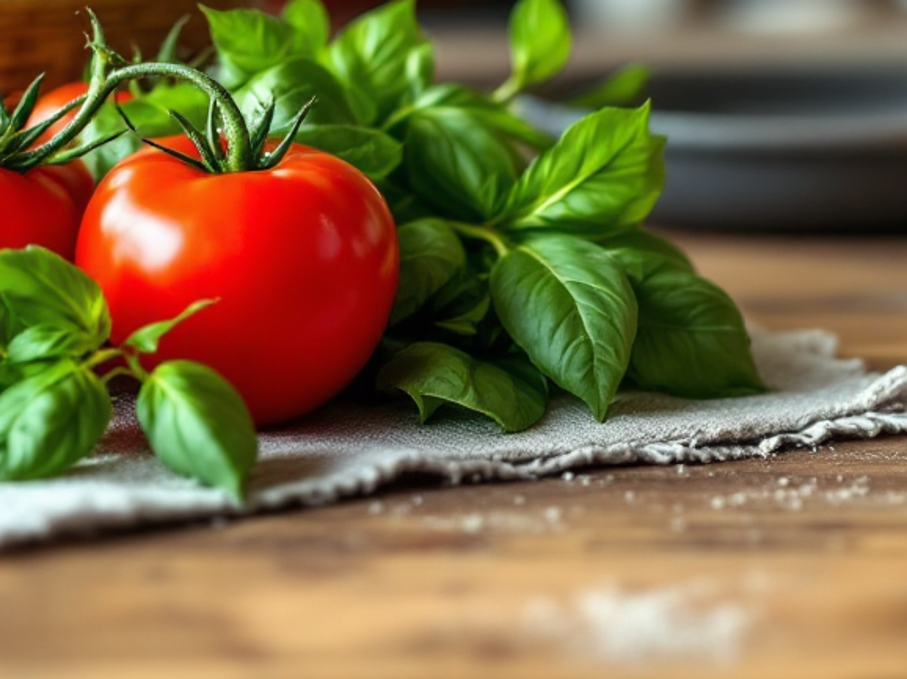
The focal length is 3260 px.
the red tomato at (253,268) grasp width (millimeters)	79
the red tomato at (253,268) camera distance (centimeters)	80
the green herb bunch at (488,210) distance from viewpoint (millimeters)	867
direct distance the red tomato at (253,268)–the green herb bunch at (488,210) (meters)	0.09
